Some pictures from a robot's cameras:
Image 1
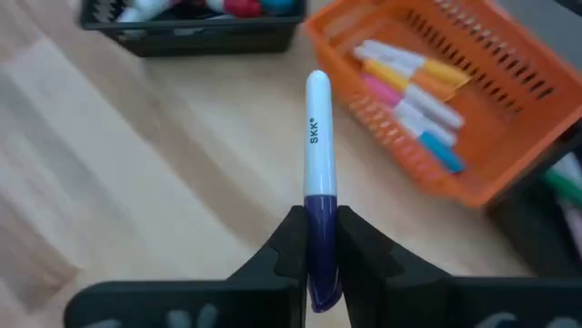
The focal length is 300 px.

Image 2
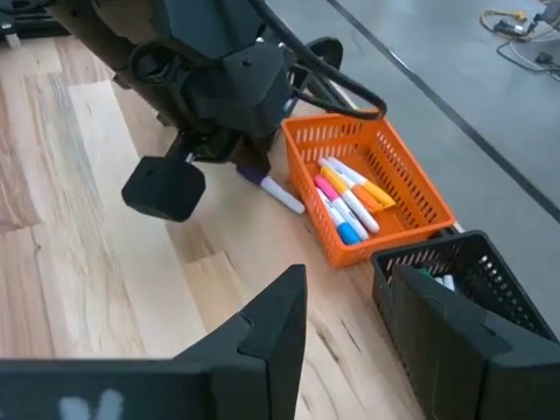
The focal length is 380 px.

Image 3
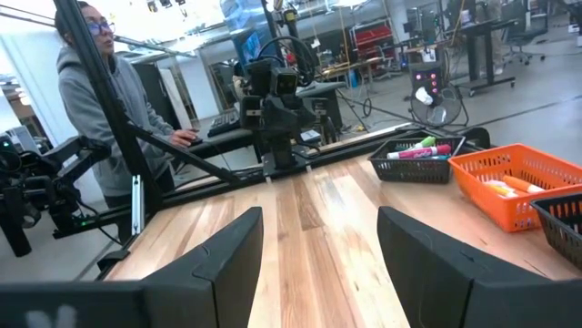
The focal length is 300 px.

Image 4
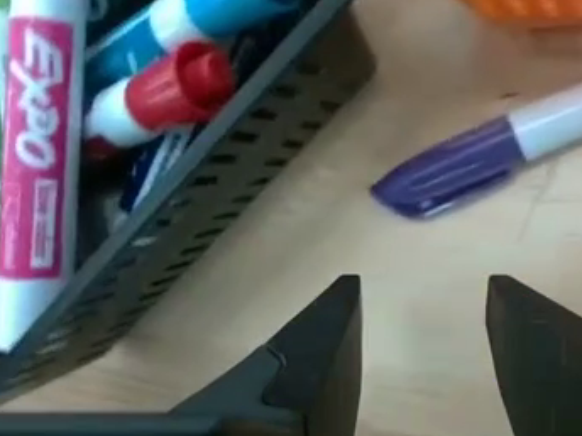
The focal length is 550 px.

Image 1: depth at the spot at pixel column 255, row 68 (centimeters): 24.6
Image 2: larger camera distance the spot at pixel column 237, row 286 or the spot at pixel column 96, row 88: spot at pixel column 96, row 88
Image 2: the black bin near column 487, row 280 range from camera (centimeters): 30.8
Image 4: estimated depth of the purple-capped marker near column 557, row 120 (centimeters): 11.4
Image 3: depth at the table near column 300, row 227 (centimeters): 50.9
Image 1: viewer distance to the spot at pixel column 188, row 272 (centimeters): 20.2
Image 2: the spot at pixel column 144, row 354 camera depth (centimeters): 27.9
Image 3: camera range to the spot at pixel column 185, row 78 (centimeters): 389.1
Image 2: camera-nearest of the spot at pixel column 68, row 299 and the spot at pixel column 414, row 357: spot at pixel column 414, row 357
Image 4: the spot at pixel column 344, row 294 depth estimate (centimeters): 9.5
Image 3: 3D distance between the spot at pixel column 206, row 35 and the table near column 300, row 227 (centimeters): 396.9
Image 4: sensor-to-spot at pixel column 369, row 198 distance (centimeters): 14.8
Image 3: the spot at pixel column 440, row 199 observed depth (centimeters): 47.6
